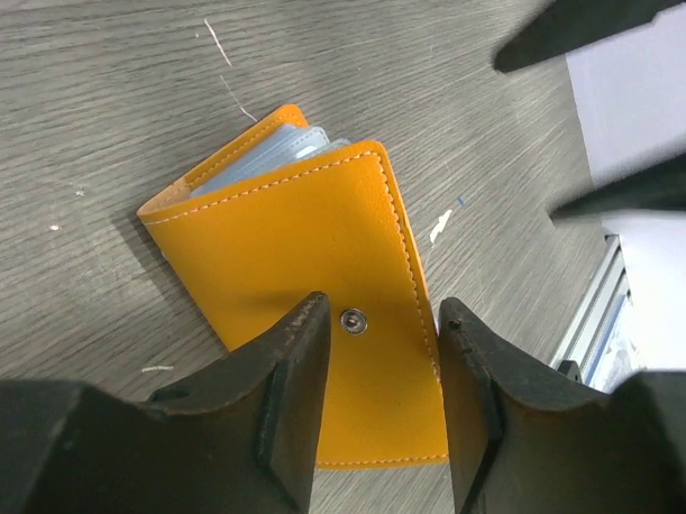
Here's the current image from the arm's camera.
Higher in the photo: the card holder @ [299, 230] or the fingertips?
the card holder @ [299, 230]
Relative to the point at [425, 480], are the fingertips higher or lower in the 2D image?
higher
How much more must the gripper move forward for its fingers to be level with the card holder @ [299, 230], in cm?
1.1
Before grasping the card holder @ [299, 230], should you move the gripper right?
nope
